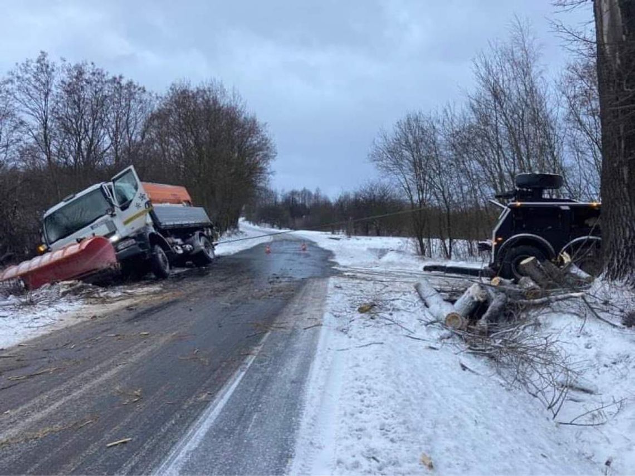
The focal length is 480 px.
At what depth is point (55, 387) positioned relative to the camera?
4.99 m

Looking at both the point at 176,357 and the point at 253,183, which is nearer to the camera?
the point at 176,357

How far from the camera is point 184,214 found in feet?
57.2

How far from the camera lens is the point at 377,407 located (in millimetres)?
4293

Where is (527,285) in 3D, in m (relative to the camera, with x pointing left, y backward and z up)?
(-3.50, -8.02, -0.80)

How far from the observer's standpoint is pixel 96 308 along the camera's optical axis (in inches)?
368

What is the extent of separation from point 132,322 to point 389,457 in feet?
19.1

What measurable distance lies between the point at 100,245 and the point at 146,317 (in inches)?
160

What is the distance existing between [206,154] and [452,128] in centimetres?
2565

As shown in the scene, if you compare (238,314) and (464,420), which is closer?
(464,420)

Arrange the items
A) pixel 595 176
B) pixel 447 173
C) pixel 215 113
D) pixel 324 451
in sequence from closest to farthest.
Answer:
1. pixel 324 451
2. pixel 595 176
3. pixel 447 173
4. pixel 215 113

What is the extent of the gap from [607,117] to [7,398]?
28.3ft

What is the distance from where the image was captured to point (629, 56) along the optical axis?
6977mm

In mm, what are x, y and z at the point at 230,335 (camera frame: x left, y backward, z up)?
(1266, -7000, -1424)

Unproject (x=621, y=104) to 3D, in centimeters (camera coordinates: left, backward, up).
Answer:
(-448, -709, 197)

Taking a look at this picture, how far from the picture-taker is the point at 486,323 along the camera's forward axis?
6.93 m

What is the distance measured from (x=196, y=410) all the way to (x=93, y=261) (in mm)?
8217

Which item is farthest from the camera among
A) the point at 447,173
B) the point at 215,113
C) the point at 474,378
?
the point at 215,113

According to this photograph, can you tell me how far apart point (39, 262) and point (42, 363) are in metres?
6.29

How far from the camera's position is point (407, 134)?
22922 millimetres

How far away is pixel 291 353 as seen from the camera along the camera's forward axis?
237 inches

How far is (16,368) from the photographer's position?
5699 millimetres
